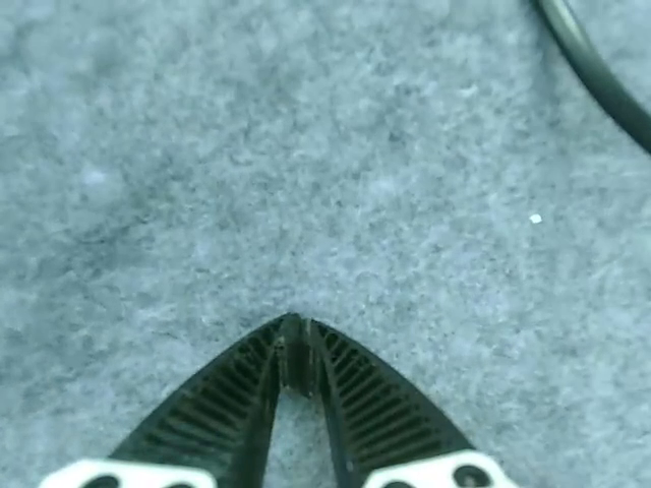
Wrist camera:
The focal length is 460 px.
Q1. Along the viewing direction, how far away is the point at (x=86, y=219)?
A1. 142 mm

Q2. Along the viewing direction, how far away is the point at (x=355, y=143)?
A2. 140 mm

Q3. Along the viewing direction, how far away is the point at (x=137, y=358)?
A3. 145 mm

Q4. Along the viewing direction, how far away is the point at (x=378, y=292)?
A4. 144 mm

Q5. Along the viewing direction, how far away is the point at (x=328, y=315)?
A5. 145 mm

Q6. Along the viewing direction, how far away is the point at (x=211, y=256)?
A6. 143 mm

